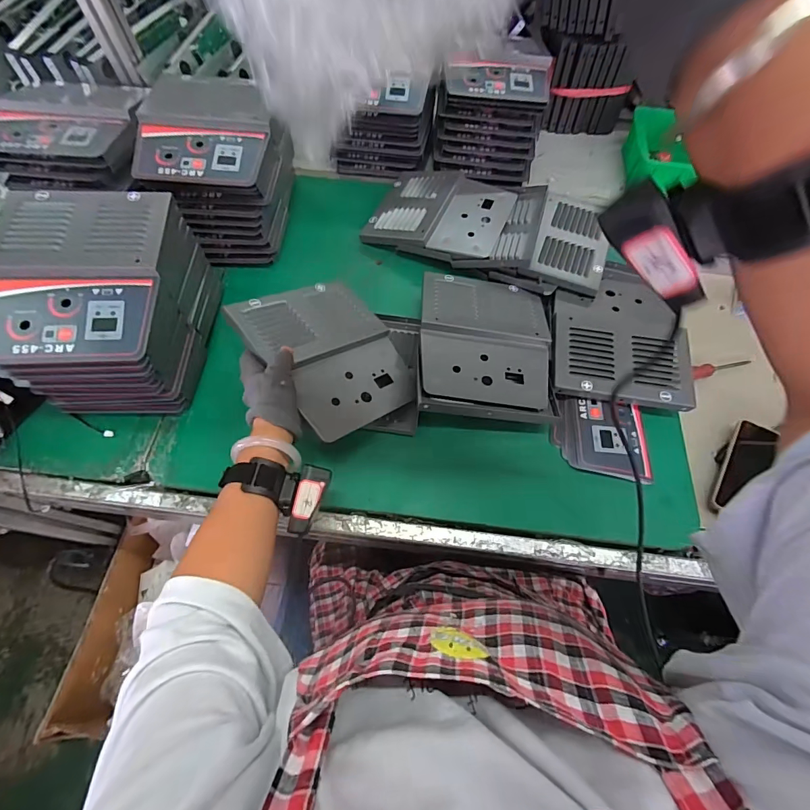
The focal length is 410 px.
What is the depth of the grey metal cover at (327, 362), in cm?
52.1
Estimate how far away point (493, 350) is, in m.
0.542
